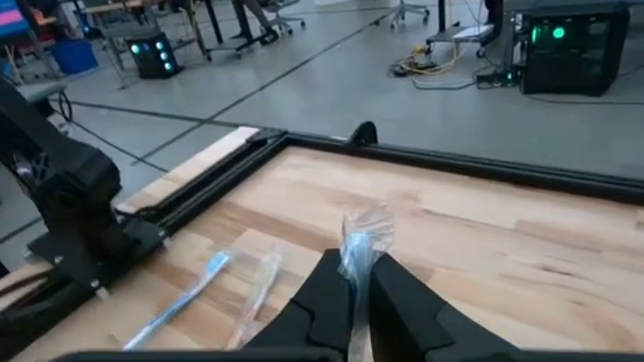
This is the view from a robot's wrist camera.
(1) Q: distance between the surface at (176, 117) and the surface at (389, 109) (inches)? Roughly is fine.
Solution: 77 inches
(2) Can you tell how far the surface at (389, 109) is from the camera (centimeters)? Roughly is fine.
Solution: 307 centimeters
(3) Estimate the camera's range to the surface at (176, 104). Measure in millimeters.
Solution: 4052 millimeters
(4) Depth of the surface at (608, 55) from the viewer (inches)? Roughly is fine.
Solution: 101 inches
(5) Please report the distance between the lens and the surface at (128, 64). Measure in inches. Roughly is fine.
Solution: 227 inches
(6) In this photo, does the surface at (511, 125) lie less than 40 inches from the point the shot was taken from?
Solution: no
